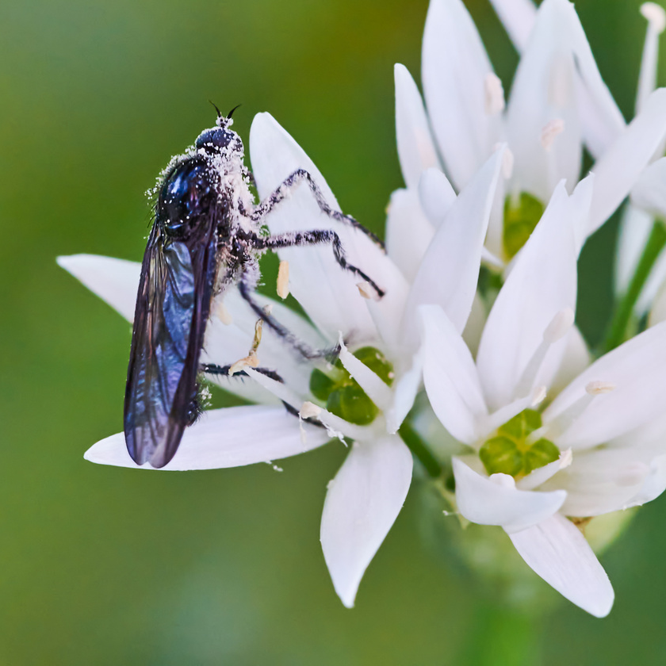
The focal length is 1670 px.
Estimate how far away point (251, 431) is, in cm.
4.7
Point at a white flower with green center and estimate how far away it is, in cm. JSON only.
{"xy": [322, 384], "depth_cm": 5.0}
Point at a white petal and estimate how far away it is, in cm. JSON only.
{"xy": [224, 439], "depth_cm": 4.7}
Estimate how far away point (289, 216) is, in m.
0.049
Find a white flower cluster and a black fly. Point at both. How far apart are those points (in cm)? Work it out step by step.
White flower cluster: at (523, 259), depth ≈ 4.5 cm
Black fly: at (197, 275), depth ≈ 4.8 cm
Offset in the image plane ≈ 0.9 cm
Depth offset = 4.8 - 4.5 = 0.3 cm
Straight-line distance = √(offset in the image plane² + depth offset²) = √(0.9² + 0.3²) = 0.9 cm
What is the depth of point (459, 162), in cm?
5.0
